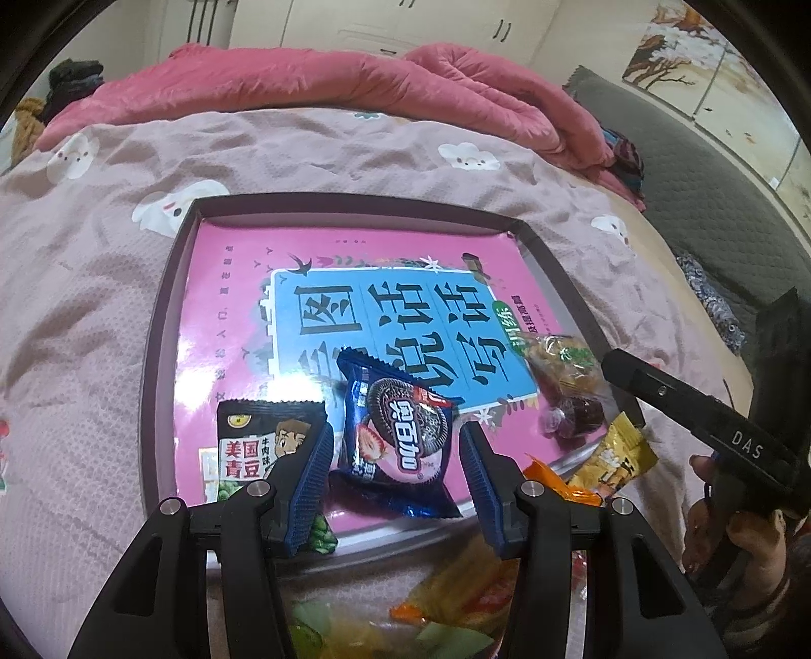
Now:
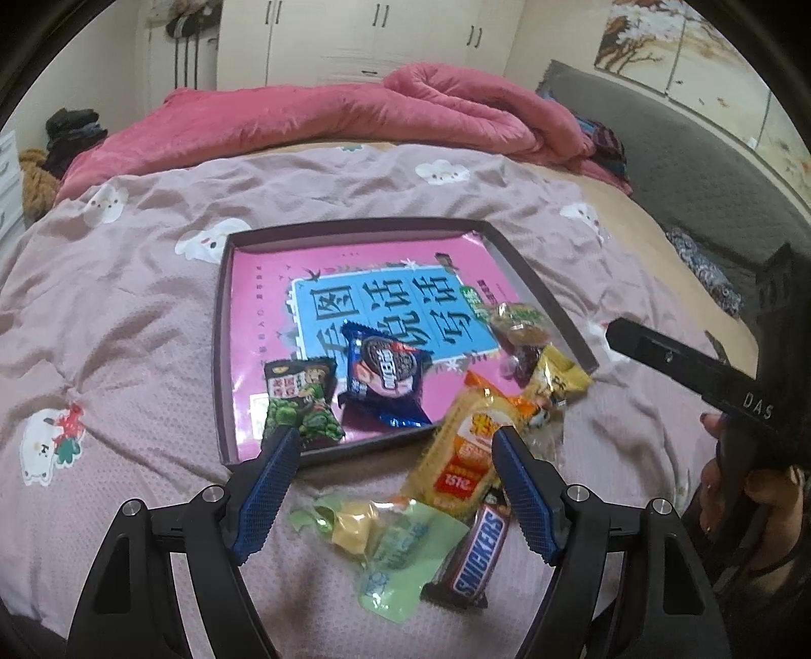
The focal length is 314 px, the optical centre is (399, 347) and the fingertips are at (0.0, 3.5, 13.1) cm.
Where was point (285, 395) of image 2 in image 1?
[243, 475]
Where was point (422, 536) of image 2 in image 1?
[433, 651]
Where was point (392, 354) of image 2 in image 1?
[412, 408]
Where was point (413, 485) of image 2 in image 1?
[429, 598]
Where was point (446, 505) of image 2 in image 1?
[471, 621]
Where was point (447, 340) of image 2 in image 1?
[477, 379]
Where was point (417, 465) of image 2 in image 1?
[437, 573]
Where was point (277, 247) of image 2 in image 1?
[257, 222]
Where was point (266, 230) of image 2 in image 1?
[246, 197]
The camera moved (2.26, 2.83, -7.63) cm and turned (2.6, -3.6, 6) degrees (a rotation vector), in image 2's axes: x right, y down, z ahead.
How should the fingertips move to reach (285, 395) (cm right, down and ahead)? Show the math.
Same point in image 1: (243, 475)
Lens distortion: too large to triangulate
Depth ~ 17.8 cm
Right of the camera ~ -6.8 cm
Down from the camera ~ 2.9 cm
From the fingertips = (right, down, depth) - fingertips = (-6.8, 2.9, 17.8) - (0.0, 3.5, 13.1) = (-6.8, -0.6, 4.7) cm
Between the fingers? no
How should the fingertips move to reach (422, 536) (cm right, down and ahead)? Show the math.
Same point in image 1: (433, 651)
Lens distortion: too large to triangulate
Depth ~ 15.6 cm
Right of the camera ~ 1.4 cm
Down from the camera ~ 10.9 cm
From the fingertips = (right, down, depth) - fingertips = (1.4, 10.9, 15.6) - (0.0, 3.5, 13.1) = (1.4, 7.4, 2.5) cm
Between the fingers? no
